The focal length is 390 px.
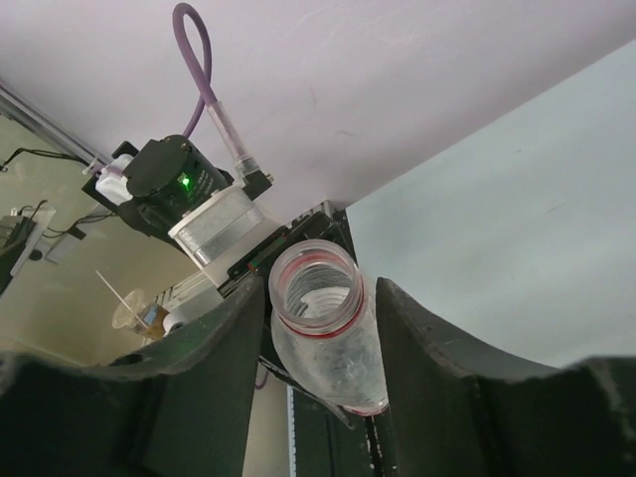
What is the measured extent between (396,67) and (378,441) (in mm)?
603

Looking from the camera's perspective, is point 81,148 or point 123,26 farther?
point 81,148

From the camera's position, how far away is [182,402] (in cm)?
6.4

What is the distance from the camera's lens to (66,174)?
2.427ft

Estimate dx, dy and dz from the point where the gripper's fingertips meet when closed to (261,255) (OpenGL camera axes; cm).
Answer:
(-3.8, 0.7, -10.6)

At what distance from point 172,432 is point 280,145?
751 mm

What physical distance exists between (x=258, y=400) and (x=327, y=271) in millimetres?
553

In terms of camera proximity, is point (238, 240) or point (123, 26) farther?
point (123, 26)

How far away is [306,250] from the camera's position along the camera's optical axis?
0.557 ft

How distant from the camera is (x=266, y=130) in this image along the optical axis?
0.75 meters

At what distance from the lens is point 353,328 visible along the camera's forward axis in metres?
0.17

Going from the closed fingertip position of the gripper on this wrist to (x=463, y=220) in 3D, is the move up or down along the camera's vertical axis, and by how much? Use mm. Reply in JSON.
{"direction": "up", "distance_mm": 50}

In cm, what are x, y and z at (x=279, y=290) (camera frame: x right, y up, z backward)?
(-1.9, -2.2, -17.1)

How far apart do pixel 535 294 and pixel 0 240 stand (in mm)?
887

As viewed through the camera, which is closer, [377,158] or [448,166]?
[448,166]

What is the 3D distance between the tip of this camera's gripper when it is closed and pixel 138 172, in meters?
0.20

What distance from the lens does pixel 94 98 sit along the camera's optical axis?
0.68 meters

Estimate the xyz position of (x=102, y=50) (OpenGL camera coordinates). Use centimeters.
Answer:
(-35.8, 31.1, -62.5)

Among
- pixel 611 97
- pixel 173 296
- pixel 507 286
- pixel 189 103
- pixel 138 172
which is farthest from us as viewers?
pixel 173 296

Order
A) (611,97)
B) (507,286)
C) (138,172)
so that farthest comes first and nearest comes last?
1. (611,97)
2. (507,286)
3. (138,172)

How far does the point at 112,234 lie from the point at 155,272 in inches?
6.93

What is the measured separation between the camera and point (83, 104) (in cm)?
68.1

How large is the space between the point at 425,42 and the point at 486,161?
23.1cm

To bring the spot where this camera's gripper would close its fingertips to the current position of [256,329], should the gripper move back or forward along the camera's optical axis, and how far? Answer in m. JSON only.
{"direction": "back", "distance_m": 0.019}

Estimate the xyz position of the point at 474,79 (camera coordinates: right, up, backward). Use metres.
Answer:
(0.282, 0.301, -0.716)

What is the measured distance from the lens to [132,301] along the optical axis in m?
0.87

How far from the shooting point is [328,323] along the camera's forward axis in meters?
0.16
